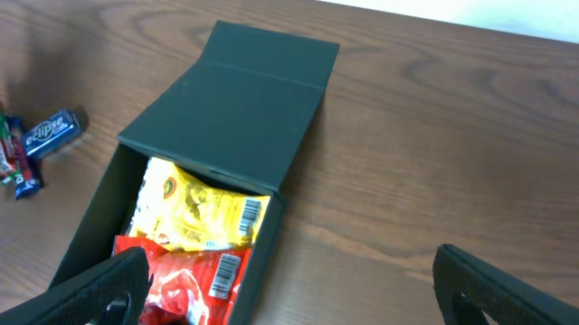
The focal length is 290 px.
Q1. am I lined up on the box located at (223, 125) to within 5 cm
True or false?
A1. False.

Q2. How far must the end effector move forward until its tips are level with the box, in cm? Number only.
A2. 26.7

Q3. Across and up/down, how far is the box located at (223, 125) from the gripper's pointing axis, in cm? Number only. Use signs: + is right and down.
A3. (-7.7, 3.6)

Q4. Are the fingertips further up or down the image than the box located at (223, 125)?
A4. Down.

